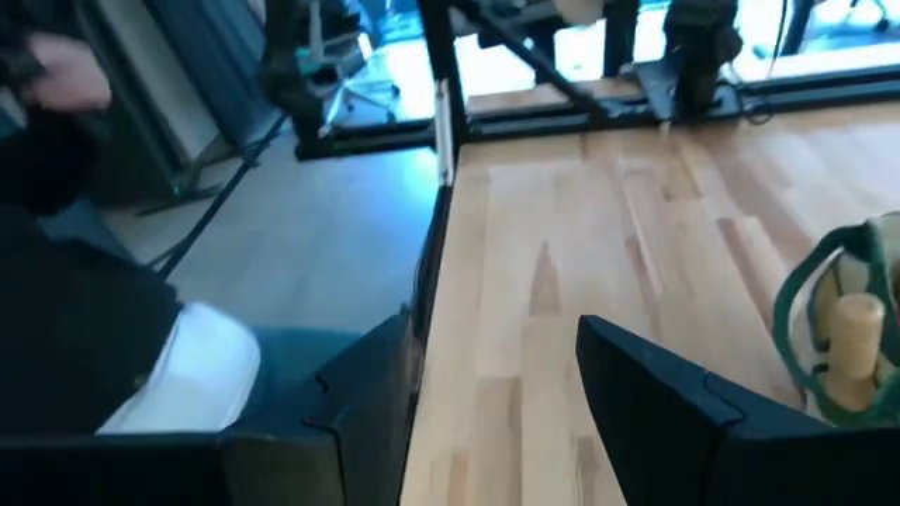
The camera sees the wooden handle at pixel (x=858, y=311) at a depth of 9.4 in.
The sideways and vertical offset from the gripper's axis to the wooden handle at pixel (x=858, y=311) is 7.9 in right and 2.2 in down.
